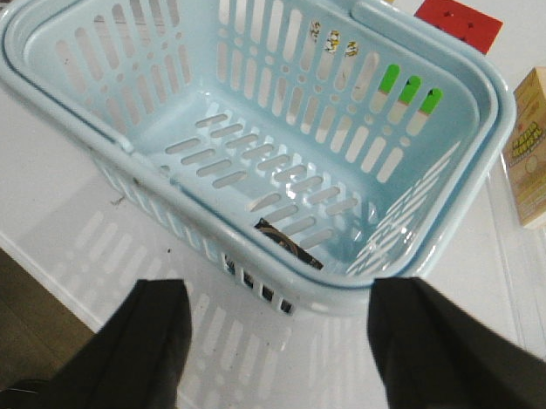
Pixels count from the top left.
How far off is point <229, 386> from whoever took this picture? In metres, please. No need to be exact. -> around 0.36 metres
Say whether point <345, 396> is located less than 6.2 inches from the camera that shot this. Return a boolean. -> false
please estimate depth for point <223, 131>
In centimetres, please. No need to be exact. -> around 48 centimetres
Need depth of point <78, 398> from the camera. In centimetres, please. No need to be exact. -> around 7 centimetres
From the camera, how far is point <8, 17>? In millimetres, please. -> around 277 millimetres
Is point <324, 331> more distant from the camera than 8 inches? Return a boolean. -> true
